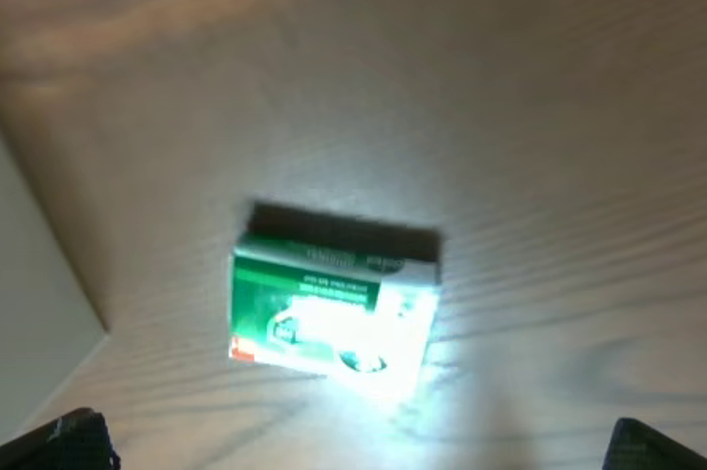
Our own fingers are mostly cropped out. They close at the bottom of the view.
forward gap from fingertips along the tool axis to the soap bar @ (x=332, y=310): 11 cm.
